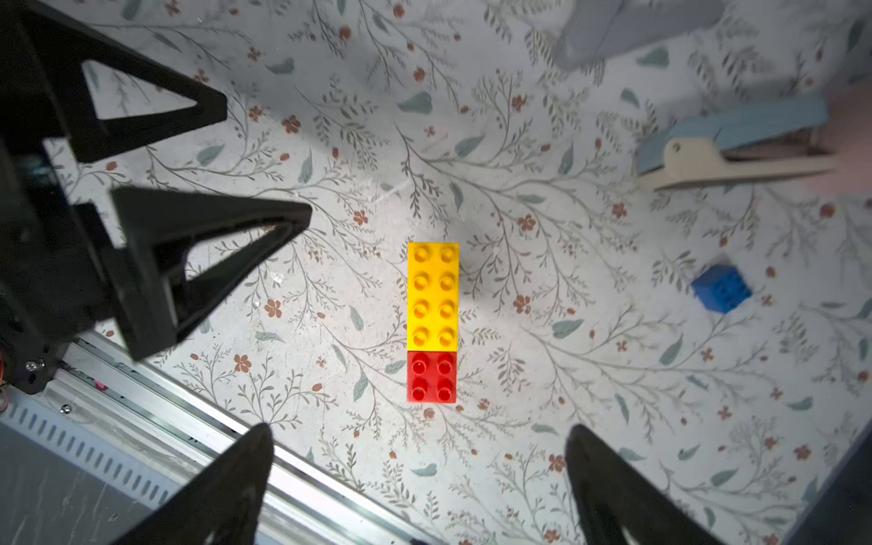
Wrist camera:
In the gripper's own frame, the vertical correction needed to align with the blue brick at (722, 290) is 2.3 inches down.
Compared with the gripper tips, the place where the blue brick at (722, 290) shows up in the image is higher.
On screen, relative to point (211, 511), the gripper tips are higher.
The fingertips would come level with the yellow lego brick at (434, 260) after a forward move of 4.2 inches.
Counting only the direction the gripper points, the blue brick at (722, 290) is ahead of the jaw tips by 7.3 inches.
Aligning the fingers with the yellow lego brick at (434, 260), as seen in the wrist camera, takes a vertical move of 0.3 inches up.
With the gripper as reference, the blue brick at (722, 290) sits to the right.
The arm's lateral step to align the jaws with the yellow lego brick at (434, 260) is 0.2 inches right.
